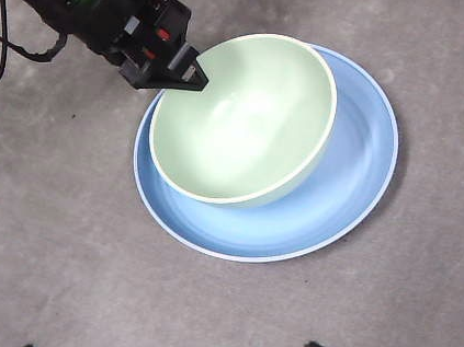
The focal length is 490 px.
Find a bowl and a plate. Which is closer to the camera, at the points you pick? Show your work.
Bowl: at (242, 118), depth ≈ 41.1 cm
Plate: at (359, 189), depth ≈ 36.8 cm
Depths: 36.8 < 41.1
Closer to the camera: plate
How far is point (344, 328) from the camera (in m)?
0.339
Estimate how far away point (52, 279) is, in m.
0.404
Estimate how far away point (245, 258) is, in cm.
35.7
